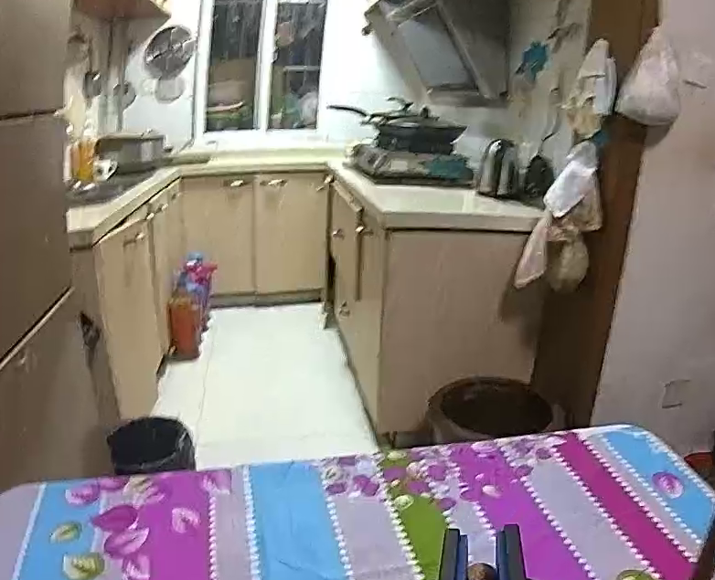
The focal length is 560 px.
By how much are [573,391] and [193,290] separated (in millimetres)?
1782

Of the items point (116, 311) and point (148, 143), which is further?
point (148, 143)

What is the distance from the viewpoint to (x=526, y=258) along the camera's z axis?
1.529m

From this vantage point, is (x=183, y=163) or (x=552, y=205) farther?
(x=183, y=163)

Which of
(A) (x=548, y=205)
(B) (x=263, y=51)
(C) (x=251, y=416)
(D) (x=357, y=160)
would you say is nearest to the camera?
(A) (x=548, y=205)

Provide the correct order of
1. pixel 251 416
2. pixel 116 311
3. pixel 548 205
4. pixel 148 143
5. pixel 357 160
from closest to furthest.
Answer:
pixel 548 205 → pixel 116 311 → pixel 251 416 → pixel 357 160 → pixel 148 143

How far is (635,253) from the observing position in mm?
1370

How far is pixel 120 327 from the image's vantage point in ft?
5.535

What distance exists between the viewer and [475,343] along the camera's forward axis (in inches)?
68.17

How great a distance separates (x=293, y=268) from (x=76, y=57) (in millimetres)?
1682

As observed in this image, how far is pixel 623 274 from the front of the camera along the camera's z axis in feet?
4.540

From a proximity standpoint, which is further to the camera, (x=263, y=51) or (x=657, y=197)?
(x=263, y=51)

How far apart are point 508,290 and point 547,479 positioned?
118.7cm

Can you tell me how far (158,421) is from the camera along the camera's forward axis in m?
1.518

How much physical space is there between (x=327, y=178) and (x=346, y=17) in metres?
1.102

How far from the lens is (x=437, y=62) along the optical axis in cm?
237.6

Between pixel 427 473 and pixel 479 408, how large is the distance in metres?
1.173

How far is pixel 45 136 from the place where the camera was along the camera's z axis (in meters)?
0.892

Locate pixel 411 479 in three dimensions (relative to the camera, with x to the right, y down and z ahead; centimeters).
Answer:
(5.2, 18.9, 54.2)

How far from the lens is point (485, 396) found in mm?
1682

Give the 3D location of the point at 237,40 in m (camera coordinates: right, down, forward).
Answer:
(-0.794, -1.547, 3.199)

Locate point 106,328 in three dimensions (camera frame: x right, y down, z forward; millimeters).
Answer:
(-750, 82, 1558)

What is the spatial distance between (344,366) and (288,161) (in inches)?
45.76
